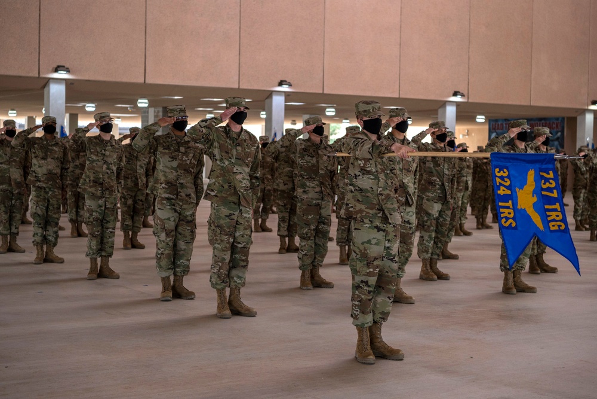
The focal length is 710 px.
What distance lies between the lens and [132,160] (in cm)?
1239

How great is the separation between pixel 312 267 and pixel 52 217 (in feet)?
12.2

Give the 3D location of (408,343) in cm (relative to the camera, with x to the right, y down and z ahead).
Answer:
(91, 119, 584)

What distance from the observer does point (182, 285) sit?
7.60m

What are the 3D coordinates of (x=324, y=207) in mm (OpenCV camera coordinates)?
(303, 97, 8219)

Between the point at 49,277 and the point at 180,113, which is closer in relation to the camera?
the point at 180,113

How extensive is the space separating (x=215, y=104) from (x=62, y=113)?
8.56m

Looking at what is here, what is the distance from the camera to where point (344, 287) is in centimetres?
845

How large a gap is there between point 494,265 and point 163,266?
543 cm

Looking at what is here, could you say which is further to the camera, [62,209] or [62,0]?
[62,209]

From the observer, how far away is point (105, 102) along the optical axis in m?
24.2

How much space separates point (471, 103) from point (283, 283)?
1513cm

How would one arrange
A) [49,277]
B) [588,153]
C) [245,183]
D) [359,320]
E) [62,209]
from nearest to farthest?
[359,320] → [245,183] → [49,277] → [588,153] → [62,209]

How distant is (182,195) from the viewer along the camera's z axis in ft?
23.7

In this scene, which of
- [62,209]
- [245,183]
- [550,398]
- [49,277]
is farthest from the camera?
[62,209]

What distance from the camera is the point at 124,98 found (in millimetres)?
21562

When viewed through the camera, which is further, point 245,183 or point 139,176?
point 139,176

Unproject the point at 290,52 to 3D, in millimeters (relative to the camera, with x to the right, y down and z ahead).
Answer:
(-207, -3769, 18094)

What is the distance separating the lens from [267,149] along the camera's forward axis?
12.0 metres

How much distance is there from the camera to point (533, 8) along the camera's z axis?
22.5 metres

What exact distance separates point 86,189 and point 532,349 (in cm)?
543

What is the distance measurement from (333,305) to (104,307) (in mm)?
2326

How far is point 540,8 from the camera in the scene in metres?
22.6
